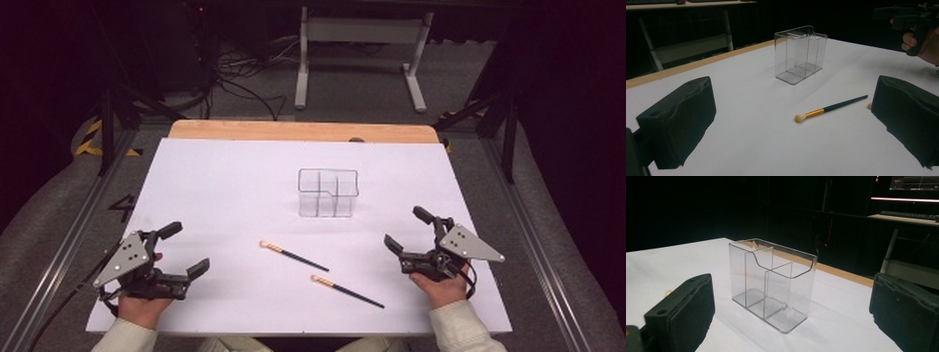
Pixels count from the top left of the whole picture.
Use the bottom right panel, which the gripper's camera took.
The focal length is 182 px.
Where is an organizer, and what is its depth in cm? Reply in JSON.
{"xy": [774, 283], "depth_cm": 23.4}
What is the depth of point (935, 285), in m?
1.367
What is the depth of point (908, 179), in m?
1.299
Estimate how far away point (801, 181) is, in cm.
154.0
